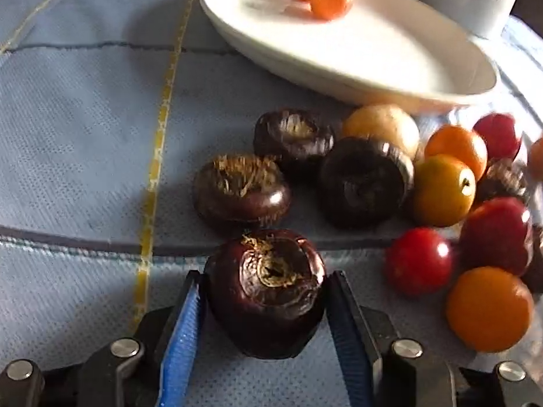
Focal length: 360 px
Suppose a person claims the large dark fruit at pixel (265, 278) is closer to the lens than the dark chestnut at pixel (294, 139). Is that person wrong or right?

right

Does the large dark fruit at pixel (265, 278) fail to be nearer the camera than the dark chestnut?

no

